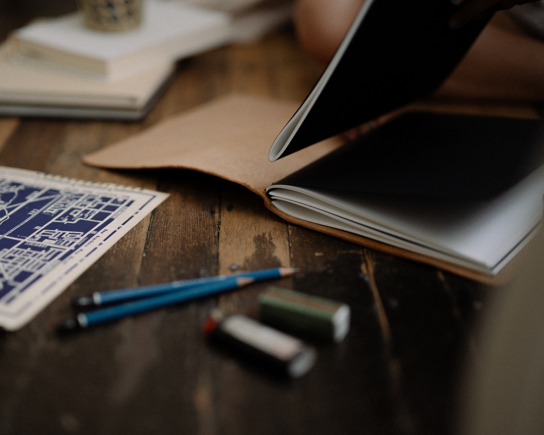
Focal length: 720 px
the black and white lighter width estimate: 2 cm
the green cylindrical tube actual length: 6 cm
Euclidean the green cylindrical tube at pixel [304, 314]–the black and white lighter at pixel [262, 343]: 4 cm
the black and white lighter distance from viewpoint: 44 cm
